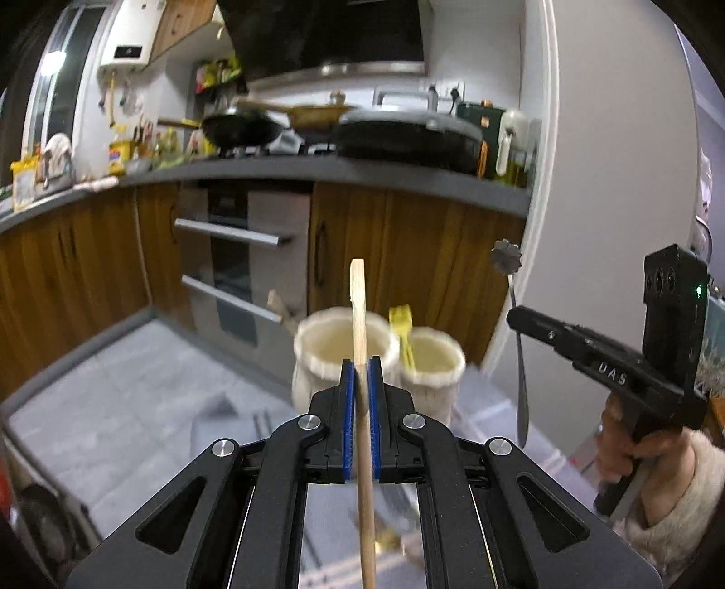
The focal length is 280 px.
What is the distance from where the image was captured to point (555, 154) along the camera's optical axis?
268 mm

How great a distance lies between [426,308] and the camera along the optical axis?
1.839 feet

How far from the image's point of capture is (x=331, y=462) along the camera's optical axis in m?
0.064

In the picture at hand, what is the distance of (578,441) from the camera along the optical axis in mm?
399

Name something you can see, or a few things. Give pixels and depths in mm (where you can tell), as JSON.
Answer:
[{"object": "wooden chopstick", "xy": [358, 308], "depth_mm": 143}, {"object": "two-pot ceramic holder", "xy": [316, 362], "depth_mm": 192}, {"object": "yellow utensil", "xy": [403, 330]}]

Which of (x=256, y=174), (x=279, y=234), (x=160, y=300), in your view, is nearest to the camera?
(x=256, y=174)

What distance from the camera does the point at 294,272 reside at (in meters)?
0.670

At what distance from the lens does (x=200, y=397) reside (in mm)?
876

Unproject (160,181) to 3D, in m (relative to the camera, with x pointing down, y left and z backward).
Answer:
(-0.434, 0.740, -0.757)

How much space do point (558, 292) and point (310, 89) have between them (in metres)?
1.240

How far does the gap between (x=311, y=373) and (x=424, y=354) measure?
0.146 m

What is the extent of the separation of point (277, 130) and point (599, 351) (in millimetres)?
1196

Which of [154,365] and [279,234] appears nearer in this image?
[279,234]

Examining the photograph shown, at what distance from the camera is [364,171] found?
0.476 metres

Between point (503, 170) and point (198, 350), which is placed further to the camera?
point (198, 350)

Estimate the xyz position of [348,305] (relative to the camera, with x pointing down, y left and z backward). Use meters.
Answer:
(0.013, 0.031, -0.639)

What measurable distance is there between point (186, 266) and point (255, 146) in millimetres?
557

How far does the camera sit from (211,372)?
1000mm
